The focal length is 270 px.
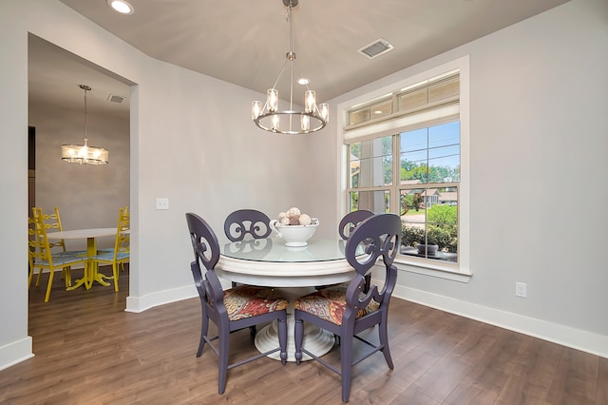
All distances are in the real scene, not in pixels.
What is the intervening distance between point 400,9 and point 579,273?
96.5 inches

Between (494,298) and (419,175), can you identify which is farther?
(419,175)

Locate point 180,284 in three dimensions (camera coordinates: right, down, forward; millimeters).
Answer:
(-1417, 946, 3158)

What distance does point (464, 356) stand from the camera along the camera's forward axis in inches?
76.3

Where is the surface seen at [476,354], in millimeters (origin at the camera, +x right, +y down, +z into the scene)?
(1236, 1086, 1966)

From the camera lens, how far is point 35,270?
4.14 meters

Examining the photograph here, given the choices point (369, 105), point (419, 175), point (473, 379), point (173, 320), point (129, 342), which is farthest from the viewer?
point (369, 105)

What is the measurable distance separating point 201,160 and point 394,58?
2.47 meters

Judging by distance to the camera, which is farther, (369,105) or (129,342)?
(369,105)

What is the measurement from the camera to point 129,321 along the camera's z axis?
251 cm

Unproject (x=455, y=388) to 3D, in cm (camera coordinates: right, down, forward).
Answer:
(89, 109, 160)

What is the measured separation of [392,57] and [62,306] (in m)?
4.34

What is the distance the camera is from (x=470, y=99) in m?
2.65

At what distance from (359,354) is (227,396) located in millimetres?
927

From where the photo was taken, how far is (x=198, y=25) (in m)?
2.36

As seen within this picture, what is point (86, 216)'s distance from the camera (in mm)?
4863

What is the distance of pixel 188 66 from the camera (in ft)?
10.2

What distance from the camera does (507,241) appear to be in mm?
2424

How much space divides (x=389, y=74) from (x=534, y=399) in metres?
3.19

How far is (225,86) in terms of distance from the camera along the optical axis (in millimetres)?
3533

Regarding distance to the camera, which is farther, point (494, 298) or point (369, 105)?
point (369, 105)

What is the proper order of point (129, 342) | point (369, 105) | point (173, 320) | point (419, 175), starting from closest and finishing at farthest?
point (129, 342), point (173, 320), point (419, 175), point (369, 105)

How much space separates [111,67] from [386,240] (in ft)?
9.34
